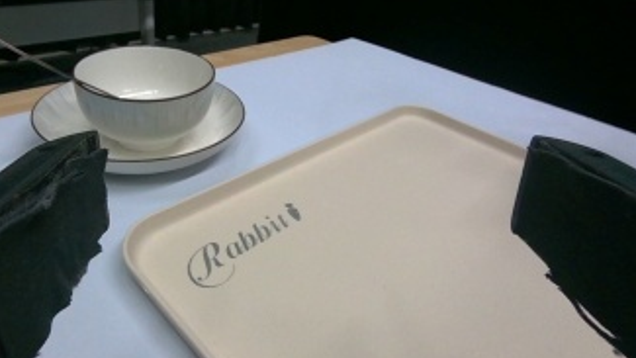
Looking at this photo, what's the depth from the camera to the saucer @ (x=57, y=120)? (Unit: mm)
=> Around 373 mm
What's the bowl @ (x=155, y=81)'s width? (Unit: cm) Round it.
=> Around 10 cm
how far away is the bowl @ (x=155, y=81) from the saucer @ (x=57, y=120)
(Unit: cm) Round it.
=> Around 9 cm
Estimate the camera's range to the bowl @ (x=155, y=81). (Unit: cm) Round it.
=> Around 40 cm
